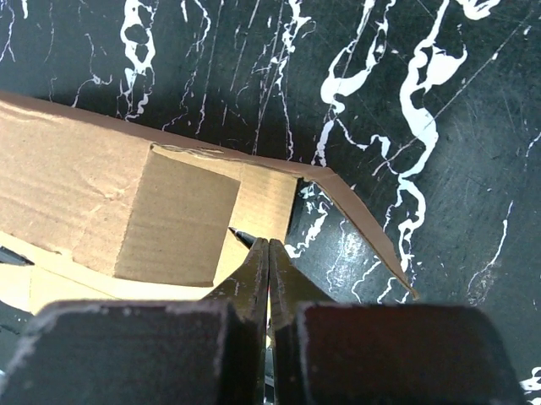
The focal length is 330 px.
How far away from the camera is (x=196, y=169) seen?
0.122 meters

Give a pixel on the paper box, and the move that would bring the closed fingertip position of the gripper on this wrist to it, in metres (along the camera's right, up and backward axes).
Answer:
(85, 186), offset (-0.065, 0.026, 0.032)

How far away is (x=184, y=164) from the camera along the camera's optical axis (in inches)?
4.69

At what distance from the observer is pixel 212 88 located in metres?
0.195

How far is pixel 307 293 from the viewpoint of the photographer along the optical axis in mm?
87

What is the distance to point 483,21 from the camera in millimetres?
148

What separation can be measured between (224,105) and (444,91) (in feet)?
0.386

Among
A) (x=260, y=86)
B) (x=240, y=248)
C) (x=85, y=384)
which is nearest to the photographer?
(x=85, y=384)

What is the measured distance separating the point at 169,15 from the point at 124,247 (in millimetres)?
148

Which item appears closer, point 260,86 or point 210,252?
point 210,252

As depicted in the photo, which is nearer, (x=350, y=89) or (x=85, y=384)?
(x=85, y=384)

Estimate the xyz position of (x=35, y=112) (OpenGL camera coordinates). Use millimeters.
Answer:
(-91, 36, -125)

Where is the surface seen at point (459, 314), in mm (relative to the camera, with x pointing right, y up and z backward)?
(19, -11, -34)

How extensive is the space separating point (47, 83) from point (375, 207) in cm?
23.7

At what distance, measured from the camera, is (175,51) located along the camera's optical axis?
0.196 meters

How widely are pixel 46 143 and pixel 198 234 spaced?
6.6 cm

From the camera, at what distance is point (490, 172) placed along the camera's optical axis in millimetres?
163

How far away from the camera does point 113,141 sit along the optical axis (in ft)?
0.379
